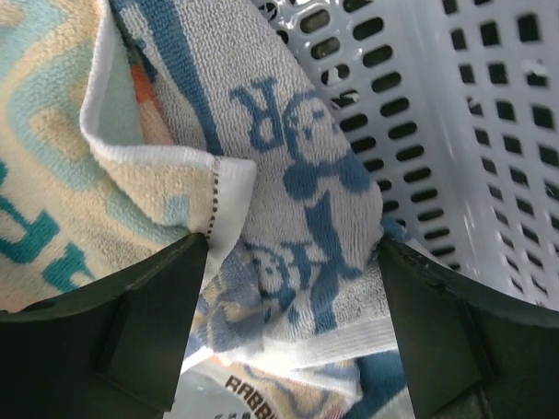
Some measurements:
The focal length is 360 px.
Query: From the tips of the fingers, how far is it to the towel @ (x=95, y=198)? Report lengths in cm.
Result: From the fingertips, the distance to the towel @ (x=95, y=198) comes to 7.8 cm.
